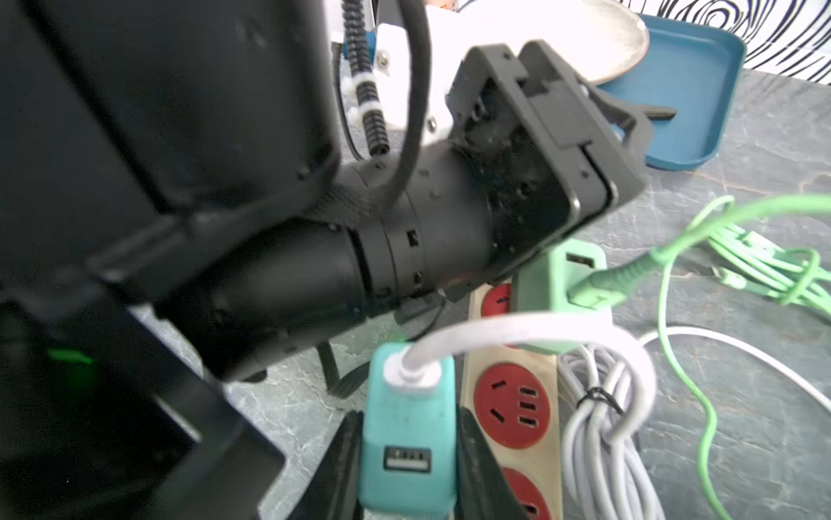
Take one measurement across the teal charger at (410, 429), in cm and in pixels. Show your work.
Physical size ≈ 2.4 cm
Edge pixels: (363, 425), (455, 433)
Size in the image = √((455 - 363)² + (433 - 425)²) = 92 px
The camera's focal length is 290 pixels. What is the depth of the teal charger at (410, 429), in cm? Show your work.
Distance from the camera = focal length · physical size / size in the image = 290 · 2.4 / 92 = 7.6 cm
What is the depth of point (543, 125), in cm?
8.8
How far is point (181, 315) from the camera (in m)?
0.073
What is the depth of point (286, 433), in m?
0.175
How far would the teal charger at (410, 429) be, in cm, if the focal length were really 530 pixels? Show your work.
Distance from the camera = focal length · physical size / size in the image = 530 · 2.4 / 92 = 13.8 cm
